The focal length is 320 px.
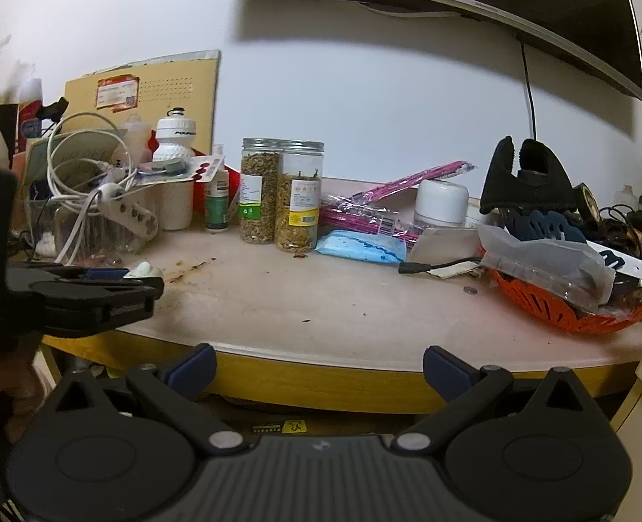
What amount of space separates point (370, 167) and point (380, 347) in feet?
1.302

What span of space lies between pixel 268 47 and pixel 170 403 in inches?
23.68

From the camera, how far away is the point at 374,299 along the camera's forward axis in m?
0.309

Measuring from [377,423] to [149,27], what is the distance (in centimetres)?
80.6

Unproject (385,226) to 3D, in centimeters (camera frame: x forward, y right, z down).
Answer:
(45.3, 9.3, -4.9)

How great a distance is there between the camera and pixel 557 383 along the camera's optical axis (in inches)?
2.64

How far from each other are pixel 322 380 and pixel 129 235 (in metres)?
0.294

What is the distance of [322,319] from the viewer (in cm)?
26.7

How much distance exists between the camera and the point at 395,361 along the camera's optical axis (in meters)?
0.222

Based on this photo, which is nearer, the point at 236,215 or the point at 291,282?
the point at 291,282

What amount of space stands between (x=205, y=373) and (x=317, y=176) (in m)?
0.318

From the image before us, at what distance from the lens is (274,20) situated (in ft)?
1.532

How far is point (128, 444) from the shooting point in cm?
4.6

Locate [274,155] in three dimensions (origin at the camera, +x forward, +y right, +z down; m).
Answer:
(0.401, -0.060, -0.138)

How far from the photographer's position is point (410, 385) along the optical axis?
0.723ft

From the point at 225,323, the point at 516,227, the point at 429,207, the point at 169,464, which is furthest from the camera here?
the point at 429,207

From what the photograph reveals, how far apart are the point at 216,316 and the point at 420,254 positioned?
254mm

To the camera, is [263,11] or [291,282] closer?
[291,282]

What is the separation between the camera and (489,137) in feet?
1.700

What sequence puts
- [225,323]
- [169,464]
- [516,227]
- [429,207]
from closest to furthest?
[169,464] → [225,323] → [516,227] → [429,207]

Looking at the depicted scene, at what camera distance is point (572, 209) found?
10.80 inches

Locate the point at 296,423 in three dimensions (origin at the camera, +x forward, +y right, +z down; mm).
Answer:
(320, -27, 178)

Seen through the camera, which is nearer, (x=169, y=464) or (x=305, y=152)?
(x=169, y=464)
